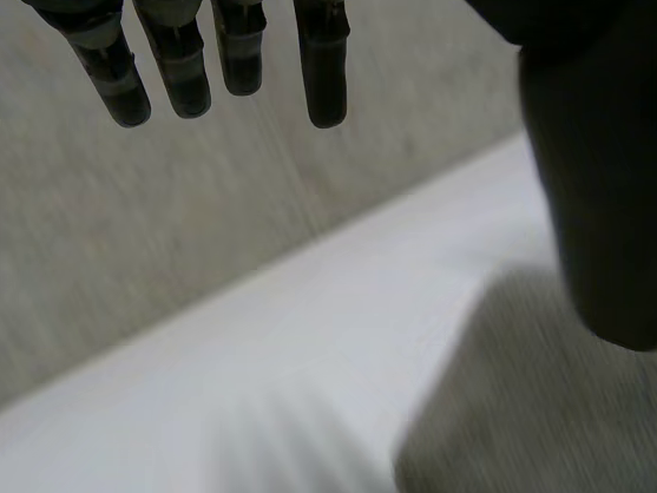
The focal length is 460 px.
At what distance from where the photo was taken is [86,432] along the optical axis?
477 millimetres

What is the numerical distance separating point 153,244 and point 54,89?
9.37 inches

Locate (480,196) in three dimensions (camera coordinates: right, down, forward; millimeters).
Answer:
(222, -73, 675)

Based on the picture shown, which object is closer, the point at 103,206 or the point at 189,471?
the point at 189,471

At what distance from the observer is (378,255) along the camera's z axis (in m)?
0.610

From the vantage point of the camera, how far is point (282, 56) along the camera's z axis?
0.706 m

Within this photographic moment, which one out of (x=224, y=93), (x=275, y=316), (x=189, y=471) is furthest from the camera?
(x=224, y=93)

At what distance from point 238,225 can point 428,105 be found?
39.2cm

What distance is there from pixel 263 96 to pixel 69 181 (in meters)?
0.298

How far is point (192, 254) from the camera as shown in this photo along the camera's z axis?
704 mm

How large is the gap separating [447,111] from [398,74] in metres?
0.117

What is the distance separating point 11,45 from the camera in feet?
1.904

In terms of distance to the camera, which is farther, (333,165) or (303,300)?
(333,165)

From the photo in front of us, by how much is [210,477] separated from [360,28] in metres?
0.672

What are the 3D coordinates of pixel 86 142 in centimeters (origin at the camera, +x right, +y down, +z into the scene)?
(-32.6, -14.1, 62.8)

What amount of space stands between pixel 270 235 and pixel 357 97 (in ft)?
0.877

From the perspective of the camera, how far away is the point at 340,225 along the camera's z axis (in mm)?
785

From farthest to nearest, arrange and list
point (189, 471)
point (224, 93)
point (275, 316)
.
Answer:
point (224, 93) > point (275, 316) > point (189, 471)

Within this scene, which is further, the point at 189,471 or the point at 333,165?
the point at 333,165

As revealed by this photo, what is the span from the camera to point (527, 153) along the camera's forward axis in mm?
764

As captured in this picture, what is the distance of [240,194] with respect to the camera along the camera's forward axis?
0.716 meters

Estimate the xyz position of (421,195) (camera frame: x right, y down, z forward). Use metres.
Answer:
(0.157, -0.086, 0.779)

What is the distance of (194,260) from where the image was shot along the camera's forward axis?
706 mm
